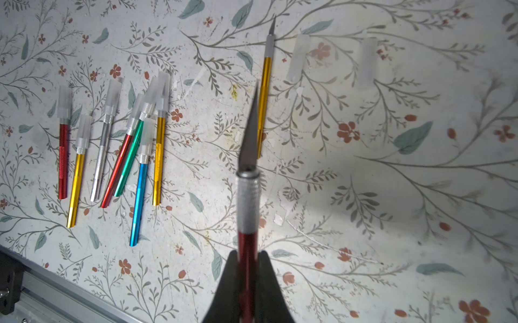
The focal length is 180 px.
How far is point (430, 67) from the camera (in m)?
0.151
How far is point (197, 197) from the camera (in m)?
0.200
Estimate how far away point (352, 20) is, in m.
0.165
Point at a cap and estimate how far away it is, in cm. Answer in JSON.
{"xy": [63, 113], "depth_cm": 23.6}
